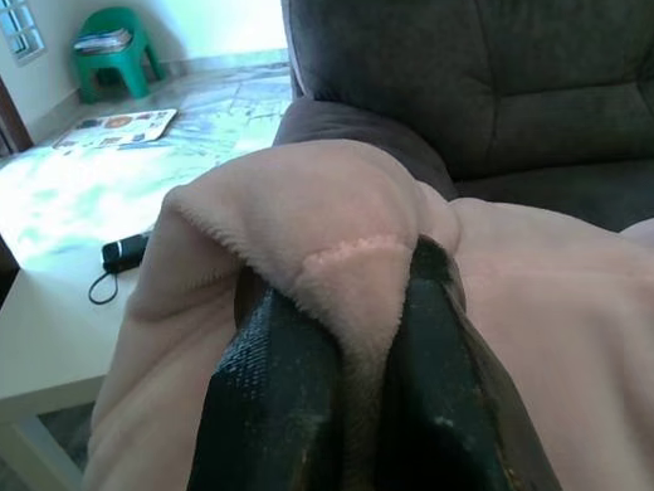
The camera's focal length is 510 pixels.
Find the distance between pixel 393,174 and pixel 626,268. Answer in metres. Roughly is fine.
0.06 metres.
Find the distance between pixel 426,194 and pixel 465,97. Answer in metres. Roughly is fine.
0.77 metres.
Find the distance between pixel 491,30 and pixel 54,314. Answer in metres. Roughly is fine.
0.83 metres.
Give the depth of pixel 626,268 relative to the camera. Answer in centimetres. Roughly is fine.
11 centimetres.
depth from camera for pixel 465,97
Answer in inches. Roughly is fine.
32 inches.
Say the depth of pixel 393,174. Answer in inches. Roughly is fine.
3 inches.
